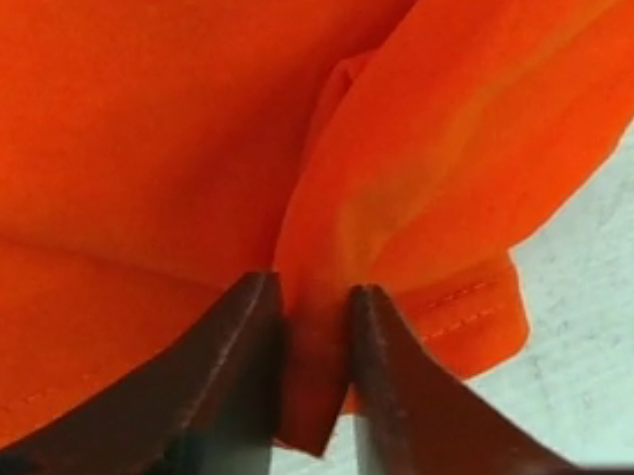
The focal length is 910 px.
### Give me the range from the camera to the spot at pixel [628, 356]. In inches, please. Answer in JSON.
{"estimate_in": 9.1}

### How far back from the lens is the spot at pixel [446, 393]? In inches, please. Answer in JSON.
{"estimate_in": 3.7}

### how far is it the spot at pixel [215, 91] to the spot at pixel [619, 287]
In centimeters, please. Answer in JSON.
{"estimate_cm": 11.2}

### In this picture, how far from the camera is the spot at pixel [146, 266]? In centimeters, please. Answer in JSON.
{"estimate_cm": 19.2}

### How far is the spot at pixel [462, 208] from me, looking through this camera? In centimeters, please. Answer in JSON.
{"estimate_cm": 18.4}

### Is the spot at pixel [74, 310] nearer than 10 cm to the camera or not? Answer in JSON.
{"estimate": false}

